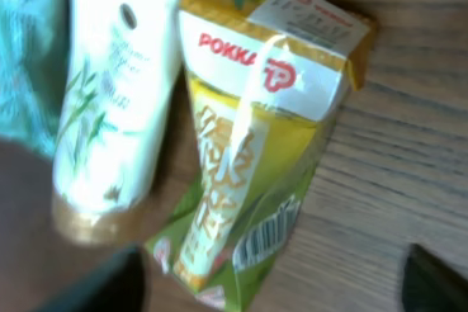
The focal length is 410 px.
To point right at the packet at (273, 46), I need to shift 0.0 cm right and 4.2 cm up.
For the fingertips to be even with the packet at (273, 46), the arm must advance 3.6 cm.
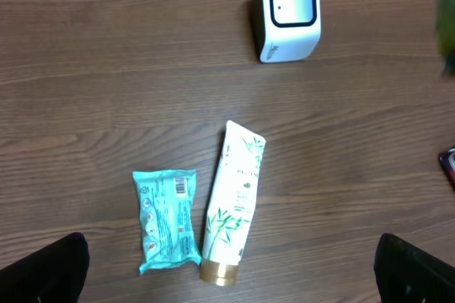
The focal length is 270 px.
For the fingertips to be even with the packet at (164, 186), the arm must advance 23.9 cm.
